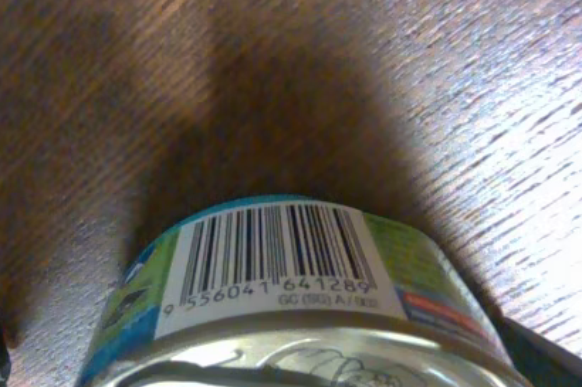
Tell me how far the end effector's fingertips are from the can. 46 mm.
